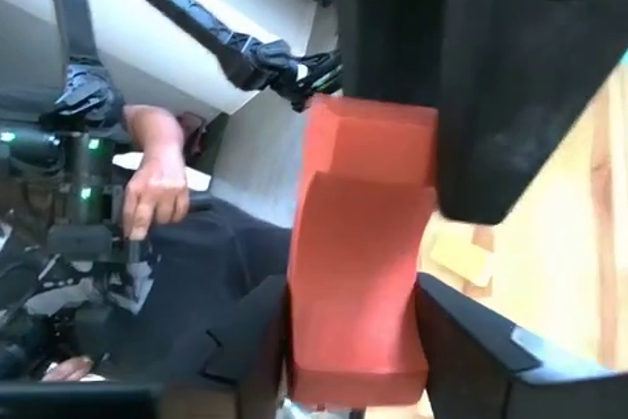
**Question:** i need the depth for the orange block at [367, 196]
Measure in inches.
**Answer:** 3.3

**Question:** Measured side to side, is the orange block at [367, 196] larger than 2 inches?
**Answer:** Nope

